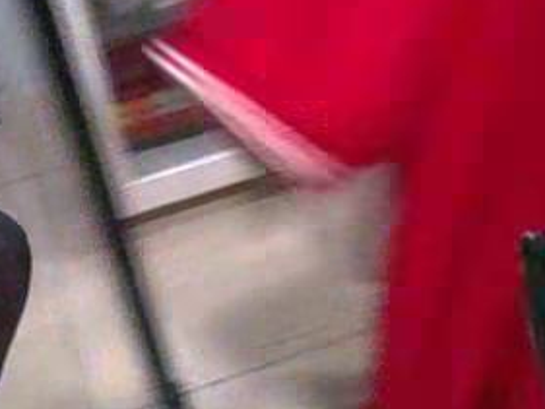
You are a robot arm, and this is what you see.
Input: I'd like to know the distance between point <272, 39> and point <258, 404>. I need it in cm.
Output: About 68.5 cm, straight-line.
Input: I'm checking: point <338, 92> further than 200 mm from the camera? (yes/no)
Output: Yes.
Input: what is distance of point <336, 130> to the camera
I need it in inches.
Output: It's about 14.1 in away.
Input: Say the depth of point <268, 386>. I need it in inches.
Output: I'd estimate 38.6 in.
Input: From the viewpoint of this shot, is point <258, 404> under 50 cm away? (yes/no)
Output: No.
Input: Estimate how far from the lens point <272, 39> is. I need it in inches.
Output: The camera is 13.9 in from point <272, 39>.
